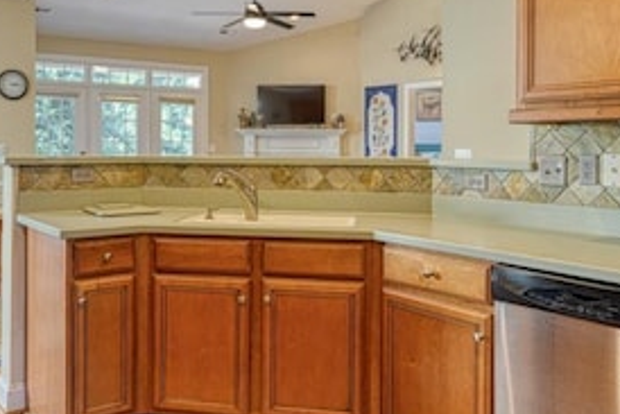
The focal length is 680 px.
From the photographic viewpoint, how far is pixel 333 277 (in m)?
2.49

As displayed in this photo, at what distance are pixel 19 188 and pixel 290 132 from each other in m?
7.06

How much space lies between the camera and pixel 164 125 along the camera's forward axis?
33.3ft

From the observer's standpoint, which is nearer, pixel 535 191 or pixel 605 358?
pixel 605 358

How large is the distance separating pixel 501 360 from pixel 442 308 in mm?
256

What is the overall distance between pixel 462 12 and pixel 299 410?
11.8 feet

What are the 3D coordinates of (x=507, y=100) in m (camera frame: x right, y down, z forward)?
(1.42, -0.79, 4.95)

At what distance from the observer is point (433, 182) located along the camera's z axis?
298cm

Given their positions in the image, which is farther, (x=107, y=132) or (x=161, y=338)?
(x=107, y=132)

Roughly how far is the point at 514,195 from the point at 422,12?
6065mm

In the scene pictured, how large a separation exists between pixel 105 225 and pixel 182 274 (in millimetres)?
346

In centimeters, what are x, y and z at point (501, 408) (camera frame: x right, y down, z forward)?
(56, 59, 208)

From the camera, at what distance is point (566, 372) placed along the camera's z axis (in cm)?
189

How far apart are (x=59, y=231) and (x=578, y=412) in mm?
1753

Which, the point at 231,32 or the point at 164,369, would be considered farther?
the point at 231,32

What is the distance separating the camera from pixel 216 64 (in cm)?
1043

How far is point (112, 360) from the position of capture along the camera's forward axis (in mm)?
2566

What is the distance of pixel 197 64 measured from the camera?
1027 cm

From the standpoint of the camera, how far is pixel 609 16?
2032mm

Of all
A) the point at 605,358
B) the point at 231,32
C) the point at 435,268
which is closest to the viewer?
the point at 605,358

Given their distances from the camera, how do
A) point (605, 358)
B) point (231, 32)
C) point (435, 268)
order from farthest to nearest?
point (231, 32)
point (435, 268)
point (605, 358)

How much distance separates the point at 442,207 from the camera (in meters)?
2.95

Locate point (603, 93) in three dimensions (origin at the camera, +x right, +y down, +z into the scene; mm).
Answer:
(875, -346, 2065)
